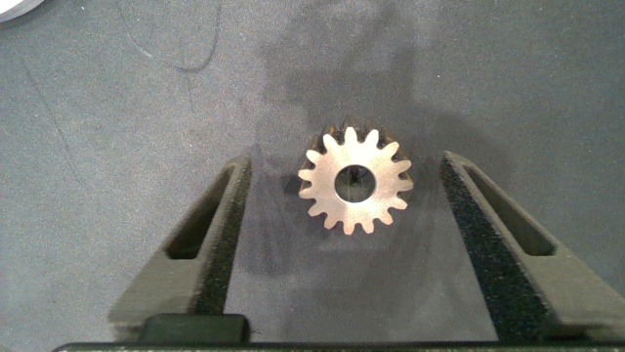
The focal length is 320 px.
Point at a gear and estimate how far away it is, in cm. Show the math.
Pixel: (354, 160)
Endpoints: (303, 182), (408, 177)
Apparent size = √((408 − 303)² + (182 − 177)²) = 105 px
Actual size ≈ 3.9 cm
Depth = focal length × actual size / apparent size = 320 × 3.9 / 105 = 11.9 cm
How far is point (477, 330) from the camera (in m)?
0.167
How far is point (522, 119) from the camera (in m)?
0.126
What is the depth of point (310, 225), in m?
0.152
